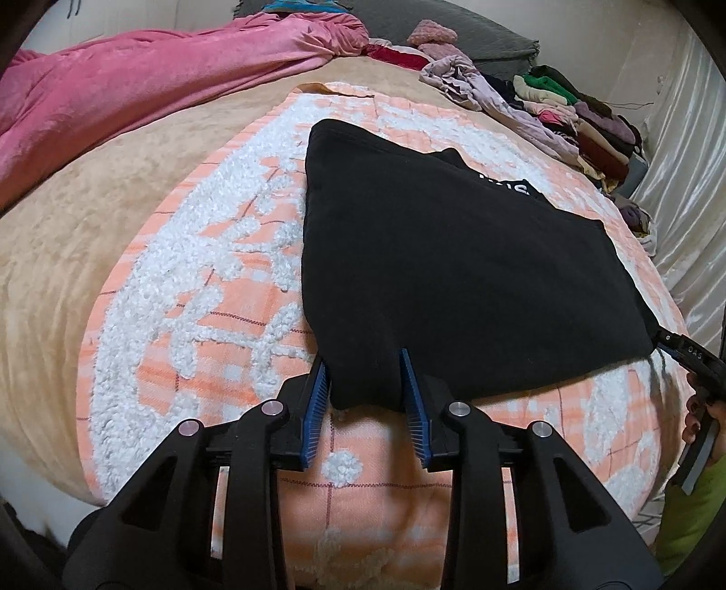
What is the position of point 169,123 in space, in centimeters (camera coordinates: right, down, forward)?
(-27.2, -23.3, 26.9)

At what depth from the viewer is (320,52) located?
670 millimetres

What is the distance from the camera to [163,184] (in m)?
0.187

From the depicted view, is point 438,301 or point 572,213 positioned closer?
point 438,301

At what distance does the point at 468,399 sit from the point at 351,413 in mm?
61

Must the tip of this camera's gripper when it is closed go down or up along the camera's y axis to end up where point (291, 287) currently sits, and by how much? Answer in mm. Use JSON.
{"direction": "up", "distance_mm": 36}

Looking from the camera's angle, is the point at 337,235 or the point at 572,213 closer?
the point at 337,235

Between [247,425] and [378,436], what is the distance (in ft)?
0.238

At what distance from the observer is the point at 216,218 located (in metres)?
0.172

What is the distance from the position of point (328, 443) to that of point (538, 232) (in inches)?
9.46

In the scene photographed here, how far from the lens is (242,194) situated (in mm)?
193

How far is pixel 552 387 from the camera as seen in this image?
0.151m

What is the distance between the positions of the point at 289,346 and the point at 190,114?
0.398 metres

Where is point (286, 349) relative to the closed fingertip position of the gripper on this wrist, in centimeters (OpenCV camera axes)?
(-3.7, -0.5, 0.1)

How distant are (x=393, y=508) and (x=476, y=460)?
7.7 centimetres

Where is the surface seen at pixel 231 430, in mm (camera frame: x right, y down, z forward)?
(-40, 43, 70)

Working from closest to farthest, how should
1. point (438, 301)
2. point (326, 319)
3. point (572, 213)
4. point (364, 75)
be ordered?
point (326, 319), point (438, 301), point (572, 213), point (364, 75)

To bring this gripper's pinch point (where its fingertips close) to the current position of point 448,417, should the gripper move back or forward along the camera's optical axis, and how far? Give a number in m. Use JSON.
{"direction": "back", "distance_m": 0.058}

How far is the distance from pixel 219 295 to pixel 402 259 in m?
0.101

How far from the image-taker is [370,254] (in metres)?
0.146

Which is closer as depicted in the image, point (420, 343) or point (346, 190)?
point (420, 343)

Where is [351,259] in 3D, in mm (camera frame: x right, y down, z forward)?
(-5, -15, 142)

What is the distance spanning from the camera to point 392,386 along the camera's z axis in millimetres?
110

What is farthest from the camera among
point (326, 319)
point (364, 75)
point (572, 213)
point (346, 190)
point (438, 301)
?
point (364, 75)

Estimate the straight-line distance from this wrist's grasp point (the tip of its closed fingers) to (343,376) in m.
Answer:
0.024

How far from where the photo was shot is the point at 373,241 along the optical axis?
15.1cm

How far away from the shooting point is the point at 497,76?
1.344 metres
